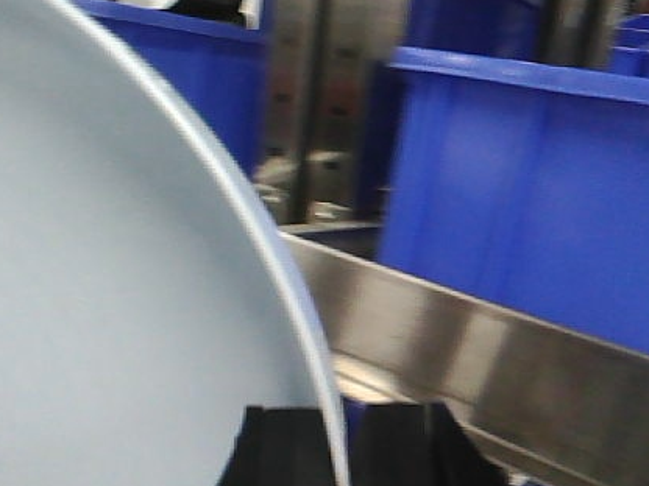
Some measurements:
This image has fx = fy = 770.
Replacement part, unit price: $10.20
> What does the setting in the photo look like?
An industrial or storage area
> depth from camera for the spot at [217, 438]
[inches] Leave out the unit.
5.5
> Which one is closer to the lens, the white plate at [30, 337] or the blue crate at [590, 197], in this image?
white plate
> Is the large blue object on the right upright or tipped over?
Upright
> Out of the spot at [92, 154] and the spot at [549, 454], which one is the farther away?
spot at [549, 454]
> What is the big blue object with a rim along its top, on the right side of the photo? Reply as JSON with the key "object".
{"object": "plastic bin"}
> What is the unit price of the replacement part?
$10.20
